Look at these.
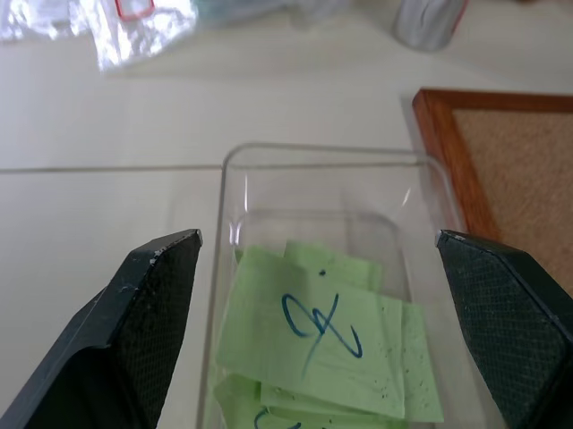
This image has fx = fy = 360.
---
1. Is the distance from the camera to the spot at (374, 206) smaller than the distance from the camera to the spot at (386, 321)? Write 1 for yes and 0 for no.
0
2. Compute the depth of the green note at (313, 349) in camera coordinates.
6 inches
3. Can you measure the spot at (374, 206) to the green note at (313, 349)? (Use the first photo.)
4 inches
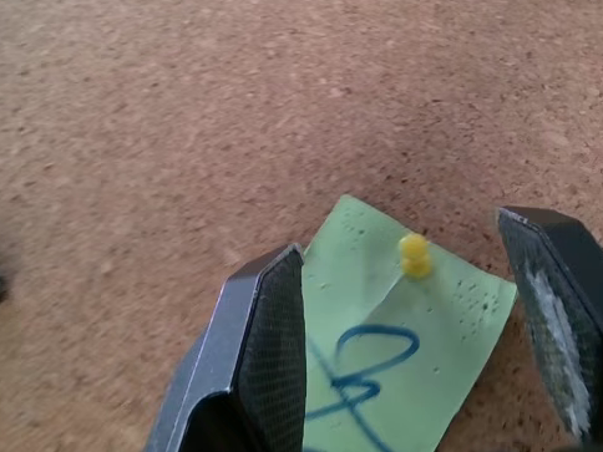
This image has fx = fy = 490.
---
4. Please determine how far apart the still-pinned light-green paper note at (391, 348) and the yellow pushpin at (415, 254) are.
1 inch
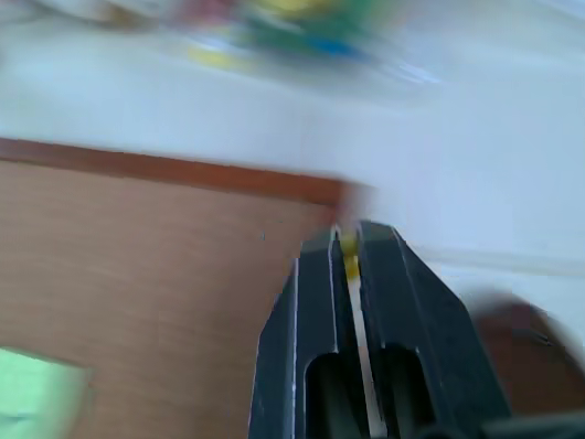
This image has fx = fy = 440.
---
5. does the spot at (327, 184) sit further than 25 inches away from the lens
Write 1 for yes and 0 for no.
0
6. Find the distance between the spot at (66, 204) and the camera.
9 inches
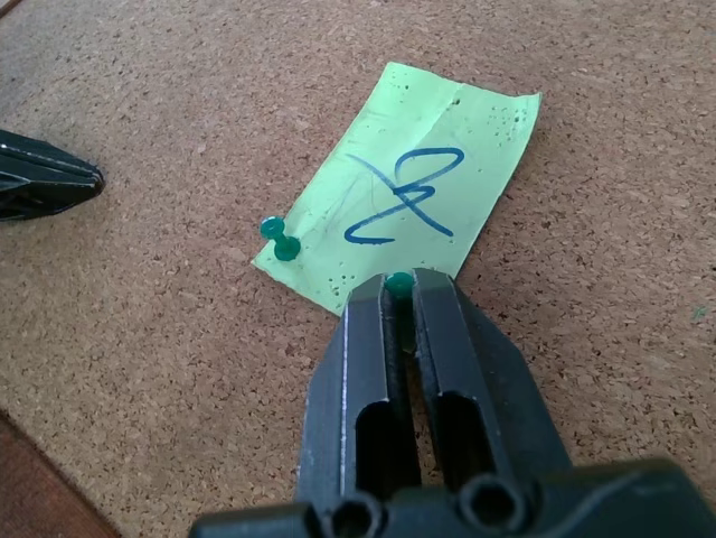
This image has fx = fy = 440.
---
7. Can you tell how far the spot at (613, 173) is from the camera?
5 inches
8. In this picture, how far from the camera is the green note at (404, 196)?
5 inches
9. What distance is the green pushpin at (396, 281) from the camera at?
4 inches
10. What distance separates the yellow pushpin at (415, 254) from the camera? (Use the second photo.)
5 inches
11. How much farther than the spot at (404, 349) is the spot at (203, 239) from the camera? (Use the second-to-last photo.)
7 inches
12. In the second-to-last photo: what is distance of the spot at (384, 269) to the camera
3 inches
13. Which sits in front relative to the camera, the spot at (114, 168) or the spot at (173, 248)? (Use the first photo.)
the spot at (173, 248)
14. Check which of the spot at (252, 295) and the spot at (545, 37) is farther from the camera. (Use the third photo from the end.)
the spot at (545, 37)
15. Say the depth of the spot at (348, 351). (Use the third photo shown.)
3 inches
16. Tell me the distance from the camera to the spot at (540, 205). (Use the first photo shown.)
8 inches
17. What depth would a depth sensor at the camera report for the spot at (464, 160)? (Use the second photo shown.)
6 inches
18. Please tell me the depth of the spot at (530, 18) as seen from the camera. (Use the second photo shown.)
7 inches
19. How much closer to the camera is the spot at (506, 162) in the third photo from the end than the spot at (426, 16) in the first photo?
4 inches
